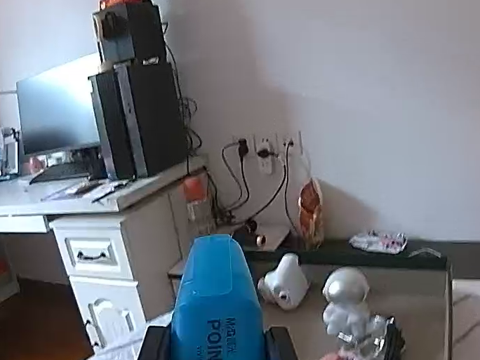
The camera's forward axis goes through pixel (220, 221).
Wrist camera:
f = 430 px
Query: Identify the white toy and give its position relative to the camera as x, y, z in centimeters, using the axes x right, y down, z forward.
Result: (8.6, 5.9, 50.4)
